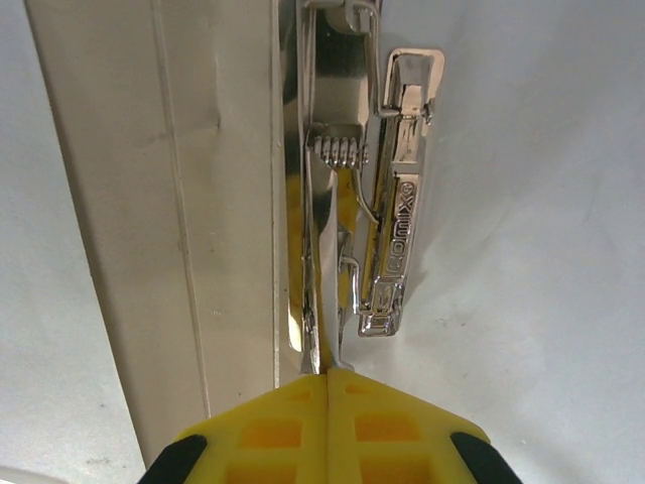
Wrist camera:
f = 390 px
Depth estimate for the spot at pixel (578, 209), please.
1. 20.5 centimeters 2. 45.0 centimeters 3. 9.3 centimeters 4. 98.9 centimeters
3.
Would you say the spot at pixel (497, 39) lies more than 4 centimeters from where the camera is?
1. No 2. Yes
2.
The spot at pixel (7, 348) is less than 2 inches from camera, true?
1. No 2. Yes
1.
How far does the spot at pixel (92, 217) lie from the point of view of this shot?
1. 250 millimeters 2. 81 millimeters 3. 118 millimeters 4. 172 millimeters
2.
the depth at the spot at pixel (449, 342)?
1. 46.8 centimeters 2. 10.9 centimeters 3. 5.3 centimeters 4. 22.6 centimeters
2.
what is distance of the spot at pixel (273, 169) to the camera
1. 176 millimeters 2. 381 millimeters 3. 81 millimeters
3.
